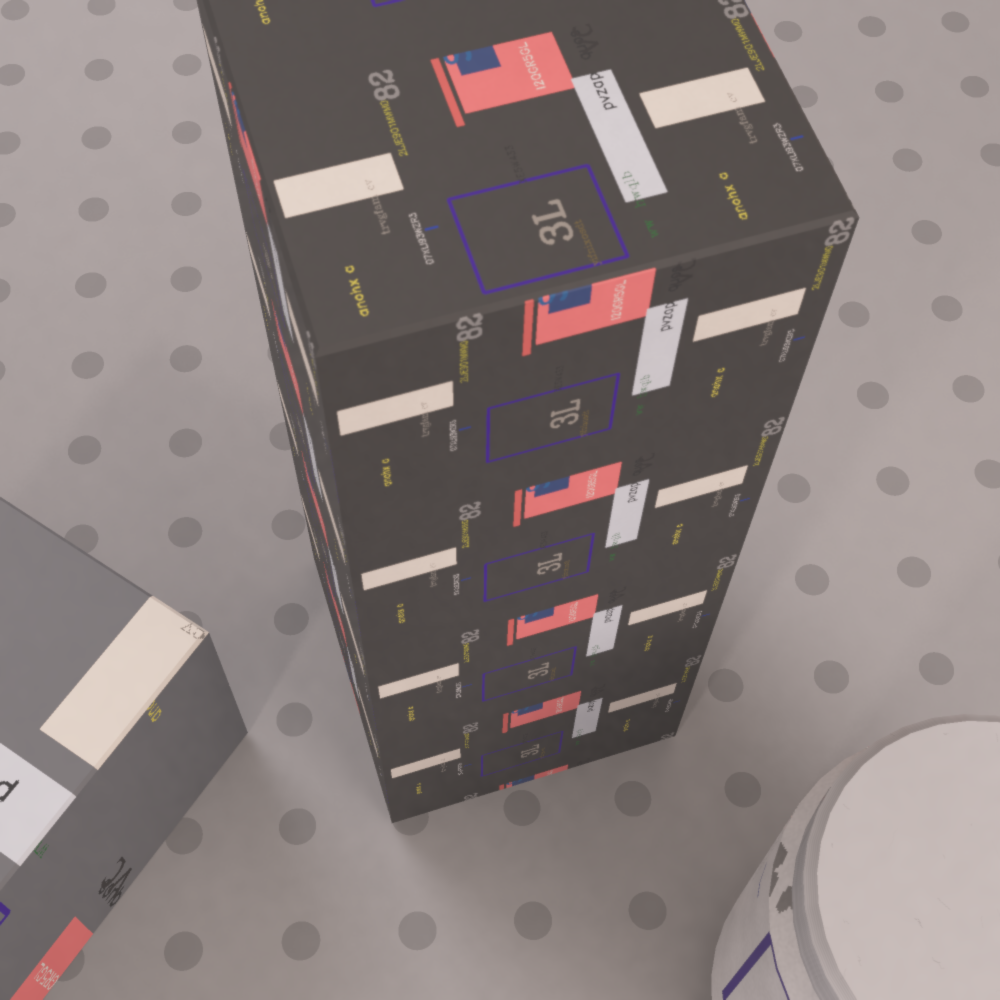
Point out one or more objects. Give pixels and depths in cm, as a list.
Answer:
- box (525, 348): 20.5 cm

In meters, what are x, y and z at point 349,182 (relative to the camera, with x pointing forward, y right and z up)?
(0.203, -0.020, 0.041)

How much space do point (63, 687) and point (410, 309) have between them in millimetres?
162

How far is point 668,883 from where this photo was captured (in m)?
0.370

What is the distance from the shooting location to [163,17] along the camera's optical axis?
1.622ft

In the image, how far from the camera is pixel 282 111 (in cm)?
20.8

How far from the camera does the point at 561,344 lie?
207 millimetres

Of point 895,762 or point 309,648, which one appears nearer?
point 895,762

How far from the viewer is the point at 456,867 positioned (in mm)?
371

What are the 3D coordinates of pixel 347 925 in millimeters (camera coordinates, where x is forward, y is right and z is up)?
(364, -36, -100)

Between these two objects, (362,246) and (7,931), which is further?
(7,931)

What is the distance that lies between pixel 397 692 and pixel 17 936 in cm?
9.9

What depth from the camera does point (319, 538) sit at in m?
0.333

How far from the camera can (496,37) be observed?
0.215m

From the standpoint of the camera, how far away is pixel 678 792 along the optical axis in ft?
1.248

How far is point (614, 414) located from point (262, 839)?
188 millimetres

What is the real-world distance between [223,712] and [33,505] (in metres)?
0.093

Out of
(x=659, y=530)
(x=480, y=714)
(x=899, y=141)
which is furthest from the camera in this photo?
(x=899, y=141)
